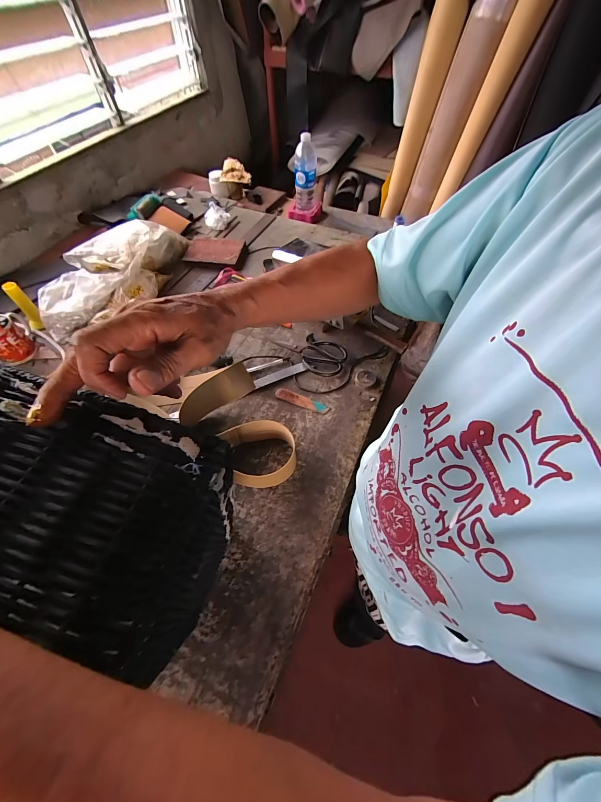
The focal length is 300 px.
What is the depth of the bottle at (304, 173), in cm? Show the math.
Opposite edges: (305, 131), (305, 213)
Physical span ≈ 29.3 cm
Span in pixels = 213 − 131 = 82 px
Depth = focal length × physical span ÷ span in pixels = 300 × 29.3 ÷ 82 = 107.2 cm
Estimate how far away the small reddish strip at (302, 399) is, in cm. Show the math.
Opposite edges: (275, 391), (328, 411)
Physical span ≈ 13.1 cm
Span in pixels = √((328 − 275)² + (411 − 391)²) = 57 px
Depth = focal length × physical span ÷ span in pixels = 300 × 13.1 ÷ 57 = 68.9 cm
